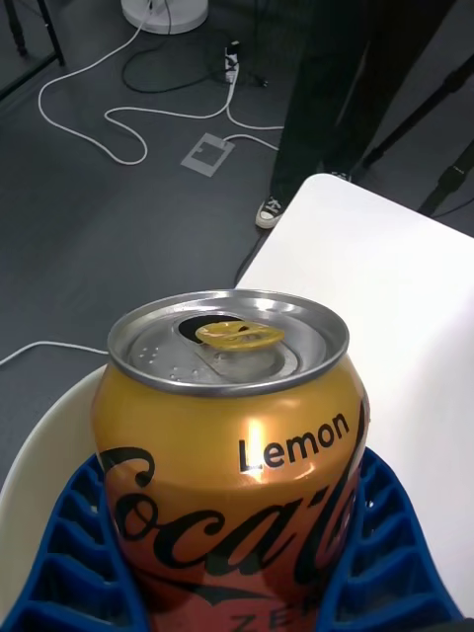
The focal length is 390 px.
From the lens, the spot at pixel (176, 262) is about 1441mm away.
The picture puts the spot at pixel (431, 355) at a depth of 526mm.
The spot at pixel (458, 385) has a depth from the camera of 509mm.
